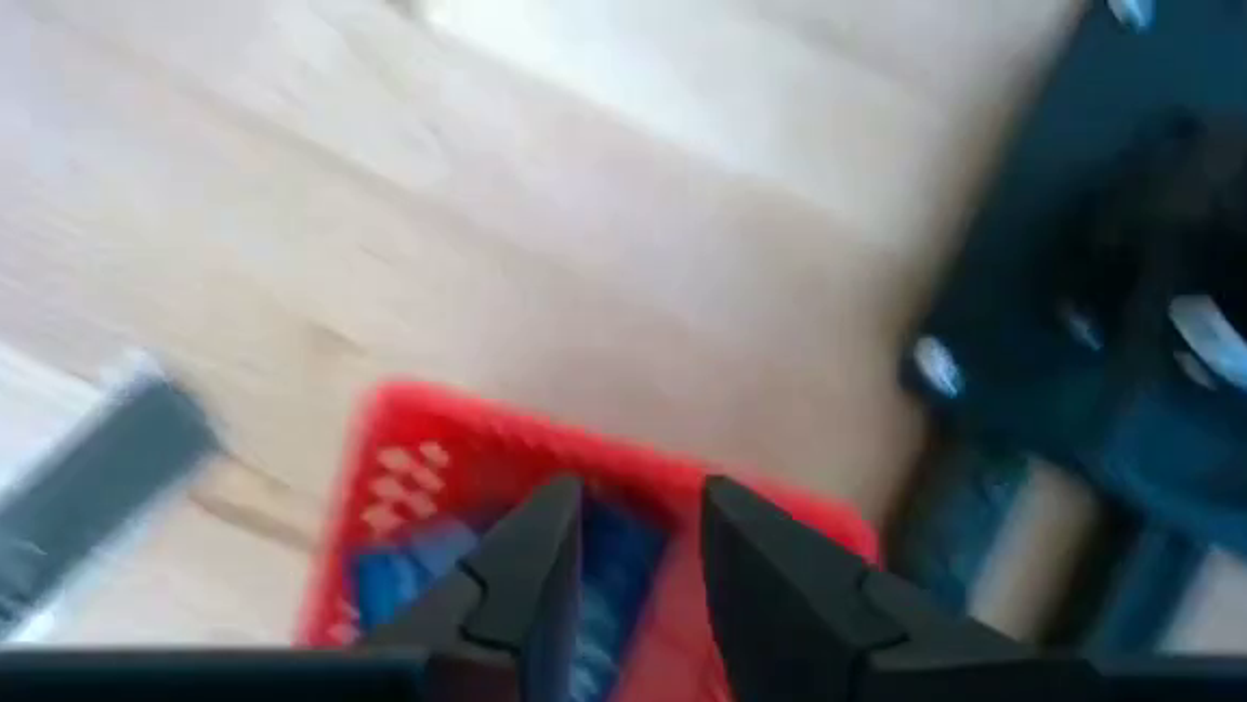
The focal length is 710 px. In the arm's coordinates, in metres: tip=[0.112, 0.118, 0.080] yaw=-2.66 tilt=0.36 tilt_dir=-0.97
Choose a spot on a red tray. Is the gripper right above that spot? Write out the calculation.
Red tray: at (451, 453)
Spot straight below the gripper: (639, 473)
Gap right in the picture ≈ -0.042 m
Gap up in the picture ≈ 0.003 m
Picture right, in the arm's axes = (cos(yaw), sin(yaw)) = (cos(-2.66), sin(-2.66)) = (-0.886, -0.463)
Picture up, in the arm's axes = (-sin(yaw), cos(yaw)) = (0.463, -0.886)
Move = gap right * picture right + gap up * picture up = -0.042 * (-0.886, -0.463) + 0.003 * (0.463, -0.886) = (0.039, 0.017) m
Target = tip + move = (0.112, 0.118) + (0.039, 0.017) = (0.151, 0.135) m
Length of the move = sqrt(0.039^2 + 0.017^2) = 0.043 m
Lined up (within 0.02 m)? 0.043 >= 0.02, so no
